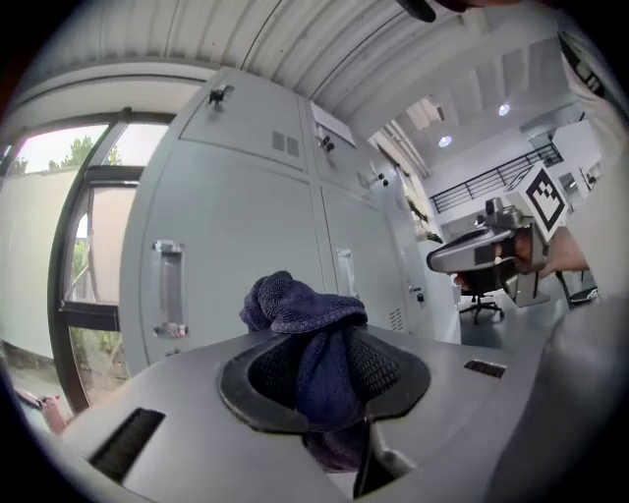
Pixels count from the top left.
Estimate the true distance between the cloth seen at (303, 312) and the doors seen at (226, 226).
0.166 m
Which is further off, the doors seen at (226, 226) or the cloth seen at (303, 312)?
the doors
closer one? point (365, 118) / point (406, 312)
point (406, 312)
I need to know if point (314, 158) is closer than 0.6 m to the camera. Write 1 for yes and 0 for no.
1
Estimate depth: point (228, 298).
0.164 m
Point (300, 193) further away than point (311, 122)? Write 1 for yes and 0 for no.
0
